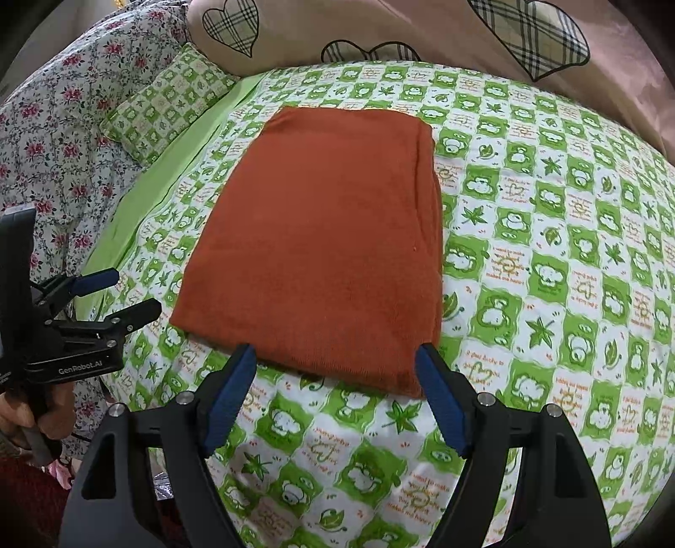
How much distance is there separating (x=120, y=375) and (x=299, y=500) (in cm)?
27.6

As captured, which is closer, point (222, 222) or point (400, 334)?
point (400, 334)

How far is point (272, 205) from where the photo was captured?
23.5 cm

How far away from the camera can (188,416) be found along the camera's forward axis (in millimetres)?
65

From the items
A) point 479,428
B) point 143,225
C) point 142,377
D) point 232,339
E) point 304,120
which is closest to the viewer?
point 479,428

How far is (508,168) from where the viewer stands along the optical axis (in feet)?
0.726

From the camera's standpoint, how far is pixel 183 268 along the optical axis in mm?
293

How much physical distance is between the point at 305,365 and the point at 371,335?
0.166 feet

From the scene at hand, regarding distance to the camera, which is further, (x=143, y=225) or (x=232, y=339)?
(x=143, y=225)

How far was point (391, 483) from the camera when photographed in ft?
0.439

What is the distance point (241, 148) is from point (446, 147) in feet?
1.020

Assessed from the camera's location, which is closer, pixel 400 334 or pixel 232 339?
pixel 400 334

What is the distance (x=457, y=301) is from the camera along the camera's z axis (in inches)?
7.63

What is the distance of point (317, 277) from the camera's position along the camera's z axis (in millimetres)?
193

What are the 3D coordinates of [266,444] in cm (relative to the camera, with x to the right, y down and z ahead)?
(-5.6, 13.7, 17.7)

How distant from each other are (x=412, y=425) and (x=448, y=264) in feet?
0.447

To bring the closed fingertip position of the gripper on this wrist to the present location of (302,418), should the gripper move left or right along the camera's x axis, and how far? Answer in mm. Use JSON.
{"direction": "left", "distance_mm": 26}

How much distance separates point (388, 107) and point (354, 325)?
11.94 inches

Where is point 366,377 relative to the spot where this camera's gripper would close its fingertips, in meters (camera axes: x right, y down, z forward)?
(0.020, 0.027, 0.029)

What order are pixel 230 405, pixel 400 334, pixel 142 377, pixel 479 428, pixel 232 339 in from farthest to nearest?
pixel 142 377
pixel 232 339
pixel 400 334
pixel 230 405
pixel 479 428

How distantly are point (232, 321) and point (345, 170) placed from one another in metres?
0.172

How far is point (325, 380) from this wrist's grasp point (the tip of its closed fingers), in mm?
76

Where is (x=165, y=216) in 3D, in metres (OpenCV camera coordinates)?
(-0.285, -0.104, 0.364)

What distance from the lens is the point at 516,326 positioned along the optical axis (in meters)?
0.161

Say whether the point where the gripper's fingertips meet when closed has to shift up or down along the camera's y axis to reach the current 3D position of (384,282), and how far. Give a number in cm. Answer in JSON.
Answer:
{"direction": "up", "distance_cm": 3.4}

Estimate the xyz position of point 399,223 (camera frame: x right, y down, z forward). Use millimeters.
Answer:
(51, -43, 198)

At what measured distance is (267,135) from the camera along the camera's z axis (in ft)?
1.034
